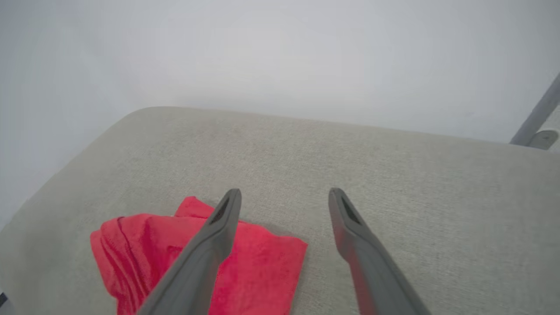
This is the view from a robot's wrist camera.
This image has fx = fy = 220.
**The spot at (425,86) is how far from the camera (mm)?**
Approximately 452mm

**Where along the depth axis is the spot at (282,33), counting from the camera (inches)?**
Approximately 18.8in

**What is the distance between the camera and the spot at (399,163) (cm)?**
Approximately 32.6cm

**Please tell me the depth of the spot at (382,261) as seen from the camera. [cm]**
Approximately 6.8cm

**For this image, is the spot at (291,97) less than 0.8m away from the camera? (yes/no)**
Yes

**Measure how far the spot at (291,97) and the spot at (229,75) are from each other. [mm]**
Approximately 194mm

